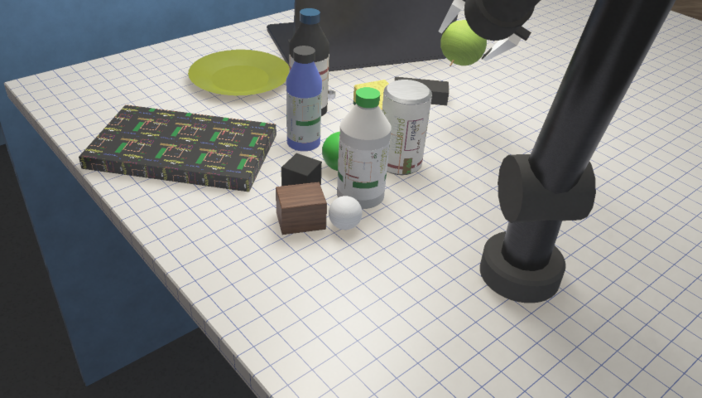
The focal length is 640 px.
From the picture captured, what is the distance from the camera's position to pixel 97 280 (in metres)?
1.526

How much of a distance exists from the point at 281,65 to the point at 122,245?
2.160 feet

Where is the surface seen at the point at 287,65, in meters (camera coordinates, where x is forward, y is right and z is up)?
(1.145, -0.113, 0.238)

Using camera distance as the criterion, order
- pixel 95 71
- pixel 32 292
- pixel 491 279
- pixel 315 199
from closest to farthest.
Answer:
pixel 491 279
pixel 315 199
pixel 95 71
pixel 32 292

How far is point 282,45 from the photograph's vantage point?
1.222 metres

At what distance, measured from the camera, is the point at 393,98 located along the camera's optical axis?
85.5cm

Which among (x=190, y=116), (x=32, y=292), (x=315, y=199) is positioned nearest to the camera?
(x=315, y=199)

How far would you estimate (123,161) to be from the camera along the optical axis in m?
0.878

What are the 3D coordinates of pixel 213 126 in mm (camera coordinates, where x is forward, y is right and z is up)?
(961, -206, 108)

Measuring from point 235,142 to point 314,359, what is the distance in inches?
15.34

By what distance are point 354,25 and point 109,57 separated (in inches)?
17.78

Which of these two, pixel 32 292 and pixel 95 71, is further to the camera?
pixel 32 292

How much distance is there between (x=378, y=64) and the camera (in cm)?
119.5

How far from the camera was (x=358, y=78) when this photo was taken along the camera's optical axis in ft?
3.792

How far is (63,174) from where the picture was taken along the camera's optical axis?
52.31 inches

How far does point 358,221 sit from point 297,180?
108 mm

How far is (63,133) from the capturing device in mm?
964

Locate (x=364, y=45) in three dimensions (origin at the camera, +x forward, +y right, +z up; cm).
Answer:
(115.4, 2.5, 27.6)

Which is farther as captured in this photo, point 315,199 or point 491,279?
point 315,199

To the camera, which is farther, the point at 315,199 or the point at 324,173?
the point at 324,173

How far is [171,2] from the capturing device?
1.296 metres

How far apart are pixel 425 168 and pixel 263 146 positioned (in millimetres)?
237

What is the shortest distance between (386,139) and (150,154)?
33.6cm
